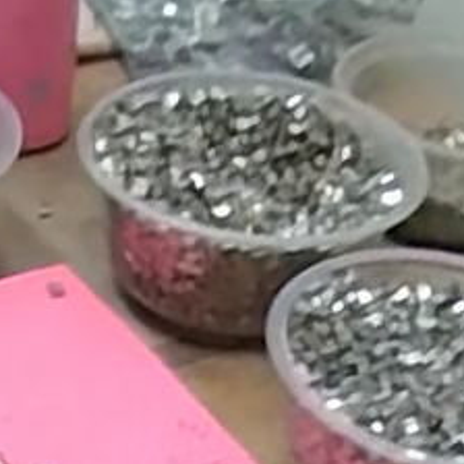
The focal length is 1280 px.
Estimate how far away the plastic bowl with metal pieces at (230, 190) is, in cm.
53.7
